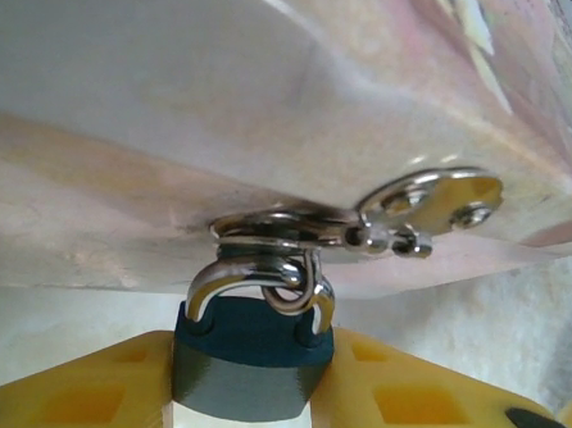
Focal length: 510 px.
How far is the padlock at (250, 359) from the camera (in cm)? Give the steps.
True span ≈ 2.4 cm
Opposite edges: (173, 349), (323, 370)
Apparent span = sqrt((323 - 173)^2 + (370 - 349)^2) = 151 px
Distance from the camera = focal length * true span / apparent span = 510 * 2.4 / 151 = 8.1 cm
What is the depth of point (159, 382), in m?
0.072
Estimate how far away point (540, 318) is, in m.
0.399
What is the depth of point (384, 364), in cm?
7.6
